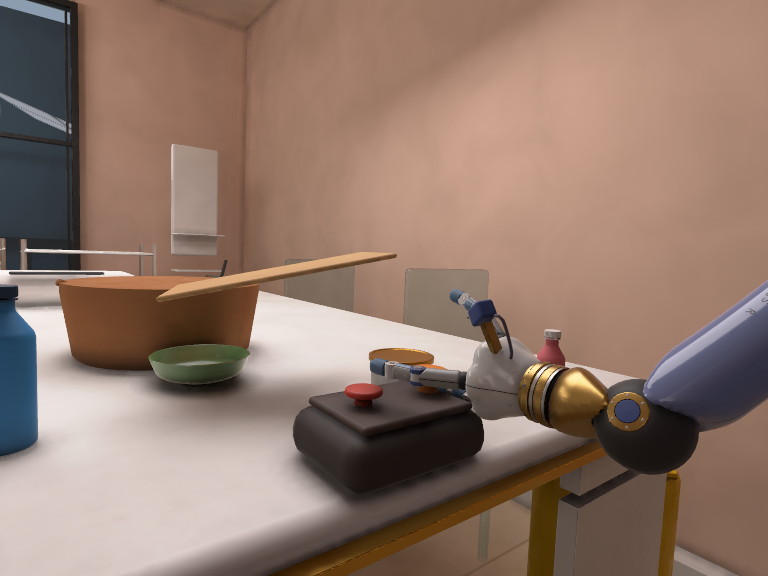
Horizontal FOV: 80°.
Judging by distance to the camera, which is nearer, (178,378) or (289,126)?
(178,378)

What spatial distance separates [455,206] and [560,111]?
0.627 m

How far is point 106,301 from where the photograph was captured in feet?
2.765

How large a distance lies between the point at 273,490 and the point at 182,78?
4409 mm

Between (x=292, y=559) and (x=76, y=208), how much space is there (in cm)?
399.4

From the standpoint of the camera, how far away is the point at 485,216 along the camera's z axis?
6.781 feet

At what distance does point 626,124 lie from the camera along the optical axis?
5.151 ft

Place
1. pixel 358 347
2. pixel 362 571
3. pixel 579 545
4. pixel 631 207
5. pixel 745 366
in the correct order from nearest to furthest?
1. pixel 745 366
2. pixel 579 545
3. pixel 358 347
4. pixel 362 571
5. pixel 631 207

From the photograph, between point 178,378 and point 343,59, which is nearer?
point 178,378

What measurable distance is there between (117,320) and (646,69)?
1703 millimetres

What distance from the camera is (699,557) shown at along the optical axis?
1.412 m

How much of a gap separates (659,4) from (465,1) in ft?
3.067

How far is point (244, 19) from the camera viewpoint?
4.122 metres

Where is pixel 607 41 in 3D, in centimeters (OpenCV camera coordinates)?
(78.7, -86.8, 161.8)

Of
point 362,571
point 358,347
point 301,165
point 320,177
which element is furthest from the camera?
point 301,165

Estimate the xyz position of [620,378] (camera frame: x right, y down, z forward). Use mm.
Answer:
(499, 191, 969)

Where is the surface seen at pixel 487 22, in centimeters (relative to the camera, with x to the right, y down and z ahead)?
(46.0, -118.0, 204.2)

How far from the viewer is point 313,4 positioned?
3296 millimetres

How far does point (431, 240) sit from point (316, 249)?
3.966ft

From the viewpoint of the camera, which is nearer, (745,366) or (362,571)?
(745,366)

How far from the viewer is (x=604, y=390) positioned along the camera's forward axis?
1.240ft

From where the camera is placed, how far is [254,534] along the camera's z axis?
39.6 cm

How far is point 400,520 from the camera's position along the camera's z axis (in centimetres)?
48.8
